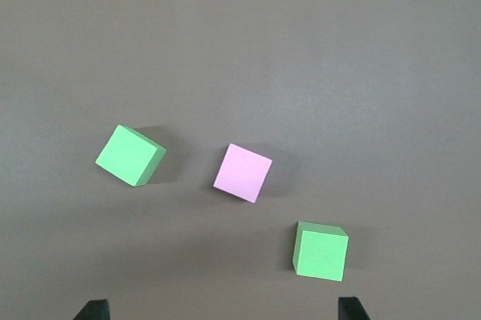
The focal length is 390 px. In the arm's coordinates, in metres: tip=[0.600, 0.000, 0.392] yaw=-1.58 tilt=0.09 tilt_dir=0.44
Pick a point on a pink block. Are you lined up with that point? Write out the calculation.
Pink block: pixel (241, 178)
Spot straight below the gripper: (251, 200)
Error right in the image ≈ -0.012 m
Error up in the image ≈ 0.029 m
Image right, in the arm's axes = (cos(yaw), sin(yaw)) = (cos(-1.58), sin(-1.58)) = (-0.009, -1.000)
Image up, in the arm's axes = (-sin(yaw), cos(yaw)) = (1.000, -0.009)
Move = error right × image right + error up × image up = -0.012 × (-0.009, -1.000) + 0.029 × (1.000, -0.009) = (0.029, 0.012) m
New position = tip + move = (0.600, 0.000) + (0.029, 0.012) = (0.629, 0.012) m
Length of the move = √(0.029² + 0.012²) = 0.031 m
Lined up (within 0.02 m)? 0.031 ≥ 0.02, so no
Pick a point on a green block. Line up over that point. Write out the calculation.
Green block: pixel (131, 156)
Spot straight below the gripper: (251, 200)
Error right in the image ≈ -0.154 m
Error up in the image ≈ 0.060 m
Image right, in the arm's axes = (cos(yaw), sin(yaw)) = (cos(-1.58), sin(-1.58)) = (-0.009, -1.000)
Image up, in the arm's axes = (-sin(yaw), cos(yaw)) = (1.000, -0.009)
Move = error right × image right + error up × image up = -0.154 × (-0.009, -1.000) + 0.060 × (1.000, -0.009) = (0.061, 0.153) m
New position = tip + move = (0.600, 0.000) + (0.061, 0.153) = (0.661, 0.153) m
Length of the move = √(0.061² + 0.153²) = 0.165 m
Lined up before moving (within 0.02 m)? 0.165 ≥ 0.02, so no
